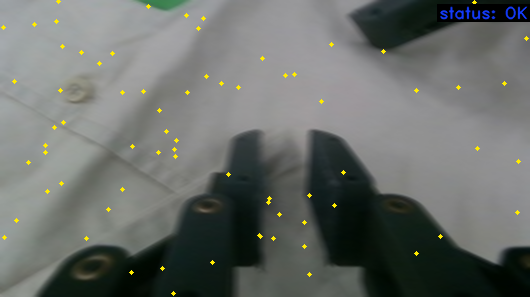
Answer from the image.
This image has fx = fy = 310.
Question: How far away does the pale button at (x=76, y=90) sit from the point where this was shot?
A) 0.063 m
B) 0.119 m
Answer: B)

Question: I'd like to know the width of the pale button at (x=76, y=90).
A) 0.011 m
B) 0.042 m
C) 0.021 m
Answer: A)

